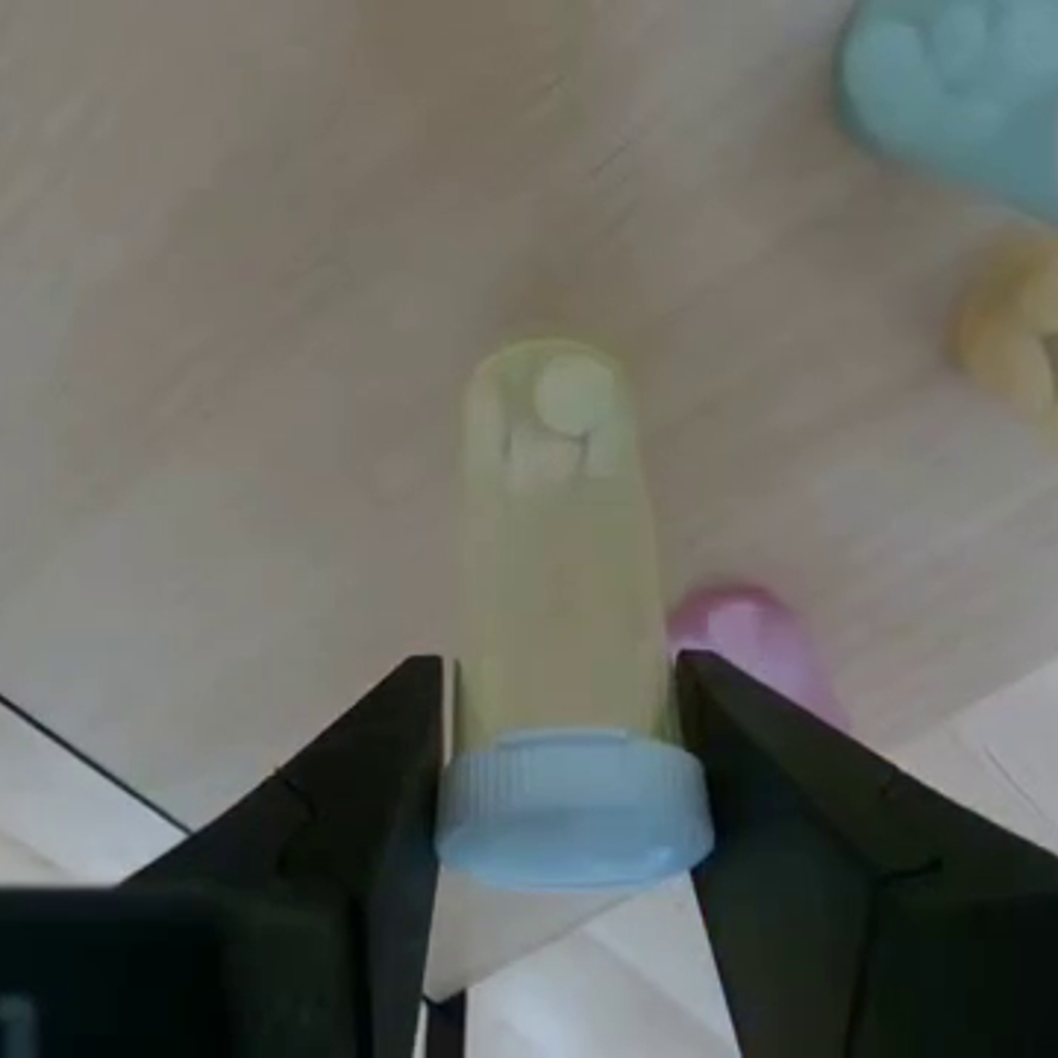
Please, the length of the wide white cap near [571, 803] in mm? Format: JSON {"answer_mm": 24}
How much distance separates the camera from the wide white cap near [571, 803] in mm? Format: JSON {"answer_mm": 83}
